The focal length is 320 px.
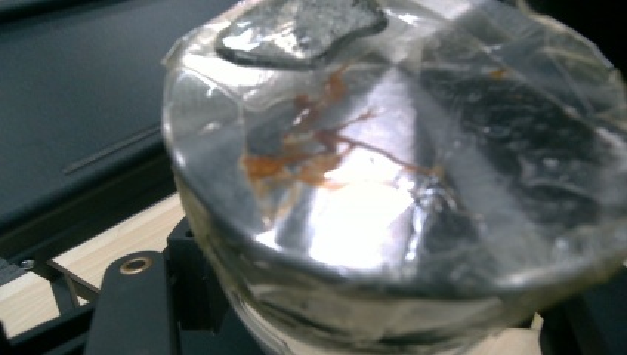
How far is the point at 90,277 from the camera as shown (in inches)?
14.87

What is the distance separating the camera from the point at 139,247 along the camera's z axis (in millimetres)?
405

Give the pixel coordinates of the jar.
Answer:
(392,193)

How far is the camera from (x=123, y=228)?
0.420 metres
